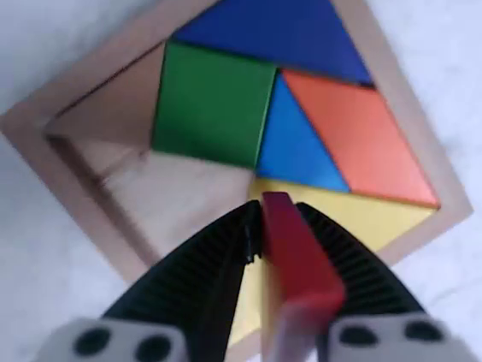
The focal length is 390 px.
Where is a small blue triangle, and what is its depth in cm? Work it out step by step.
Pixel: (290, 148)
Endpoints: (258, 165), (315, 131)
Size in the image = sqrt((315 - 258)**2 + (165 - 131)**2) = 66 px
True size ~ 2.5 cm
Depth = focal length * true size / size in the image = 390 * 2.5 / 66 = 14.8 cm
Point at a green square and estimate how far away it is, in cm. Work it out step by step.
Pixel: (214, 105)
Endpoints: (159, 95), (266, 116)
Size in the image = sqrt((266 - 159)**2 + (116 - 95)**2) = 109 px
True size ~ 3.8 cm
Depth = focal length * true size / size in the image = 390 * 3.8 / 109 = 13.6 cm
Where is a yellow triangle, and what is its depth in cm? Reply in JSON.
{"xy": [367, 221], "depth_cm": 16.1}
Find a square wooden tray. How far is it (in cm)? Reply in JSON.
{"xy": [81, 178], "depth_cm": 14.3}
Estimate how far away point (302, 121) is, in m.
0.15
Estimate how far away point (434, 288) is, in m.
0.18
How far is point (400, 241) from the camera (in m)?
0.17
